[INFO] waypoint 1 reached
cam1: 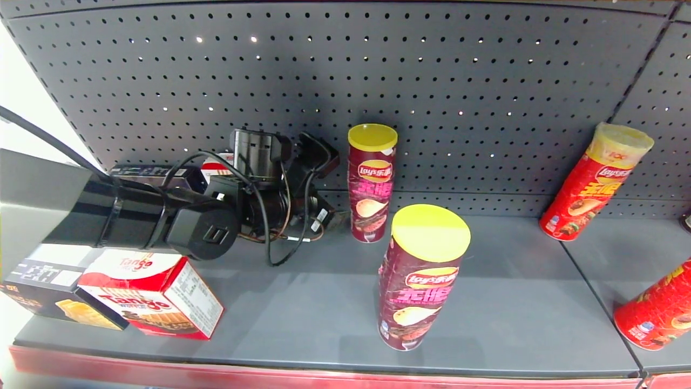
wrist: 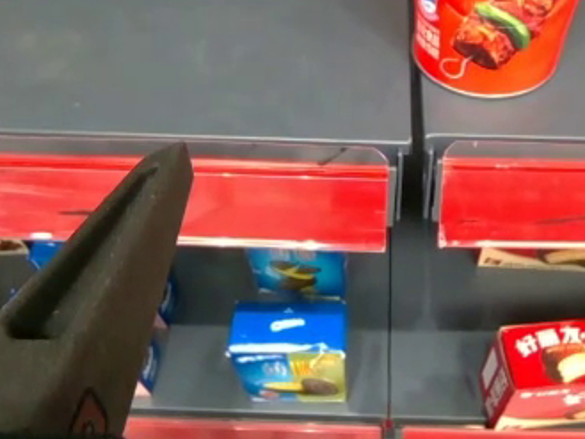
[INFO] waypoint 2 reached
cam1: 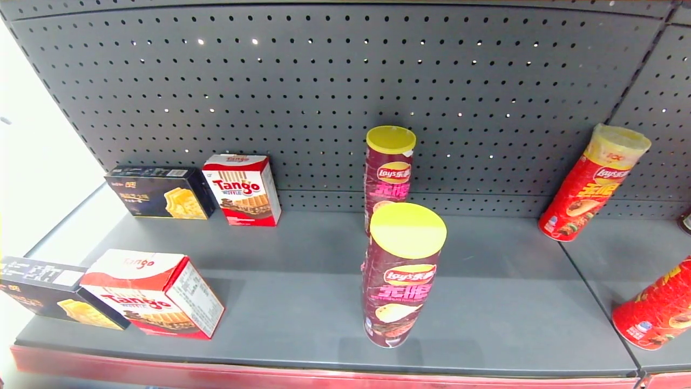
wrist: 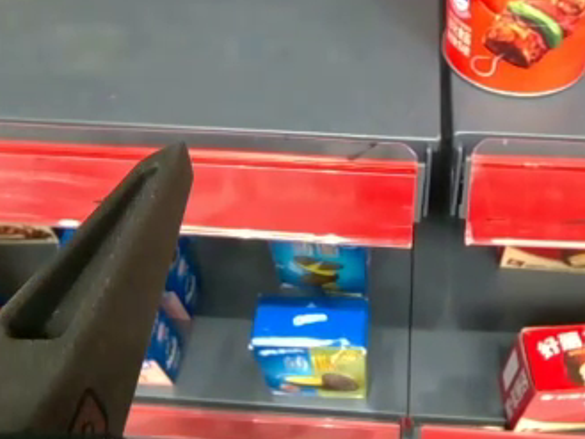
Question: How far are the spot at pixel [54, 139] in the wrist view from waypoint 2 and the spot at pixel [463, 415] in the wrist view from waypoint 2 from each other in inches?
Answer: 15.3 inches

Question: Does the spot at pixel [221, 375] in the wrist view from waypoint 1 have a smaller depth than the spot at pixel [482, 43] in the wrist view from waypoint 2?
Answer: No

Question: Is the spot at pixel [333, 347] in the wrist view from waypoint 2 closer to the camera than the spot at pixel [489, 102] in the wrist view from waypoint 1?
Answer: No

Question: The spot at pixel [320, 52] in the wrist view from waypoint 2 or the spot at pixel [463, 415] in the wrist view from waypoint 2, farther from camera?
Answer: The spot at pixel [463, 415] in the wrist view from waypoint 2

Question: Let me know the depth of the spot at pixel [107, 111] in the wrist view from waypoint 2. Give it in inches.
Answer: 10.2 inches

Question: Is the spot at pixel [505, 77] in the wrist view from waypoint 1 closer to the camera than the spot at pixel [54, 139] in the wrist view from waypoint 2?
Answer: Yes

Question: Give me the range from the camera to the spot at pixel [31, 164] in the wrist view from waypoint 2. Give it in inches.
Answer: 10.2 inches

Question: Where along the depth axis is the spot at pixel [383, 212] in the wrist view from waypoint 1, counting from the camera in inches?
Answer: 9.2 inches

